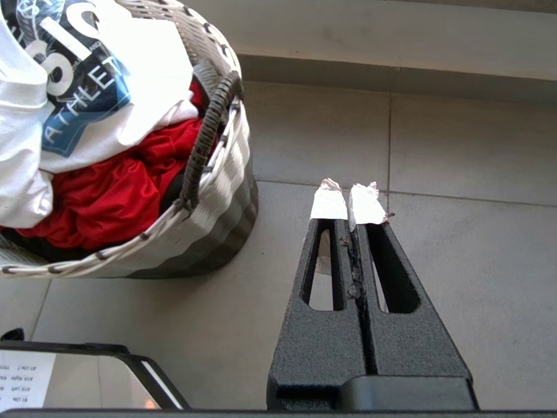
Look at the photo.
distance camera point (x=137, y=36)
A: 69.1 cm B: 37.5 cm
B

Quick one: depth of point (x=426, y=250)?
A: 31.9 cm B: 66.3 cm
B

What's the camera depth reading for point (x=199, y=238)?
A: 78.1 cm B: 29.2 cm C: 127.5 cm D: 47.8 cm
D

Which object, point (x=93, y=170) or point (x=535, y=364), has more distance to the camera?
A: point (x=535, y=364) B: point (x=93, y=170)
A

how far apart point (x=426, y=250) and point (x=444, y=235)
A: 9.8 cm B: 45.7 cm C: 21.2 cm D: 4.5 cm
D

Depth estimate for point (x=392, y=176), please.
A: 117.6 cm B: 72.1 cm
B

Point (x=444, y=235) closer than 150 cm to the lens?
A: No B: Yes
B

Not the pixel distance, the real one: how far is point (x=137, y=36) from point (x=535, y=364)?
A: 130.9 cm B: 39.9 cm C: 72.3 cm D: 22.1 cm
C

